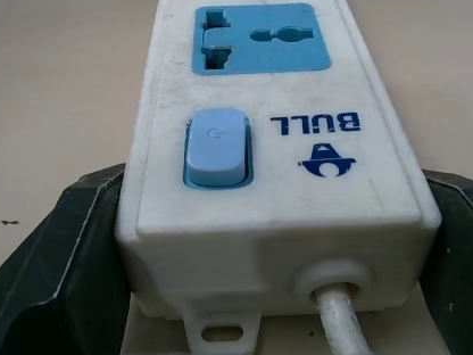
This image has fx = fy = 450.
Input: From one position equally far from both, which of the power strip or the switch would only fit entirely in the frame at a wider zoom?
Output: the power strip
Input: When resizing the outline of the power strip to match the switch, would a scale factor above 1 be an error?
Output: yes
